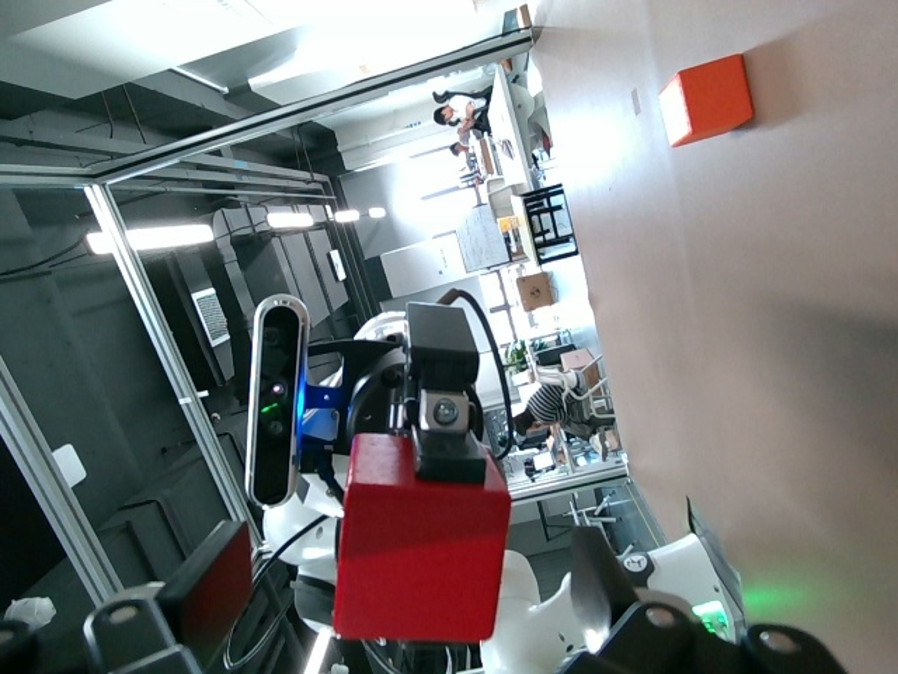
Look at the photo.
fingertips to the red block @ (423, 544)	0.057 m
